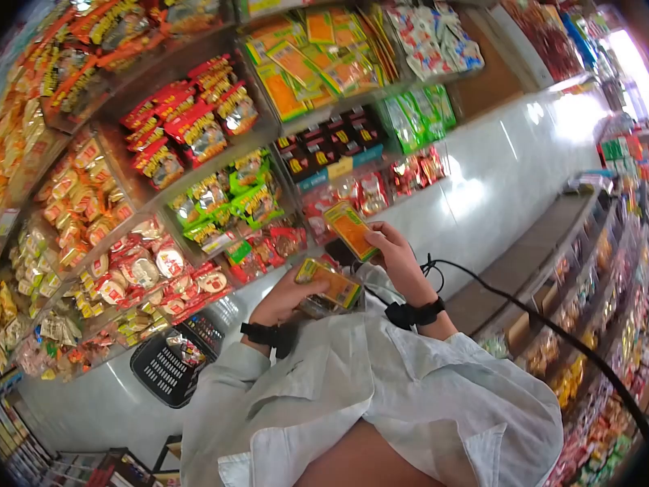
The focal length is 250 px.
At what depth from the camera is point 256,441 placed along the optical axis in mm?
148

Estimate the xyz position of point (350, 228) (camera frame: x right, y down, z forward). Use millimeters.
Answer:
(48, -28, 456)

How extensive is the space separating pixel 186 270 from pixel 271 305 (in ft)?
0.893

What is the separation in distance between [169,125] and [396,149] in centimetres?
57.5

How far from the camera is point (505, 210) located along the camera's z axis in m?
1.600

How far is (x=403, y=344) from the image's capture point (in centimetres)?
31.3

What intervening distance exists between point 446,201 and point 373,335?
1486mm

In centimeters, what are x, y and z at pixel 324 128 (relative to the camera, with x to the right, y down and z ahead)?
(0.2, -30.8, 62.1)

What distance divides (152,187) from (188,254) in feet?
0.668

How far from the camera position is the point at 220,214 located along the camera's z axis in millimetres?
579

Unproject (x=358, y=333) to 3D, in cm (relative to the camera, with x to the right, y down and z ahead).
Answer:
(5.3, 13.9, 36.9)

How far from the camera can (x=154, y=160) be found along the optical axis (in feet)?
1.247

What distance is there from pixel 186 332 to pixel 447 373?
1061 mm

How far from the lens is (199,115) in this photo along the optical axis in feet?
1.267

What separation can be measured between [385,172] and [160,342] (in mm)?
1533

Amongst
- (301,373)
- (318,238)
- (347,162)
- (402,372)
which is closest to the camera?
(402,372)

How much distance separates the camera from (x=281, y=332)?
43.8 centimetres

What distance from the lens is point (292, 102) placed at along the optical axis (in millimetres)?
382

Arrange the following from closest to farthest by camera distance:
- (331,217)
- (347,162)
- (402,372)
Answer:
(402,372) → (331,217) → (347,162)

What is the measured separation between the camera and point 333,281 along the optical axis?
0.457m

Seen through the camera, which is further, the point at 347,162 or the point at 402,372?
the point at 347,162

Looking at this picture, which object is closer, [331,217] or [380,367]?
[380,367]
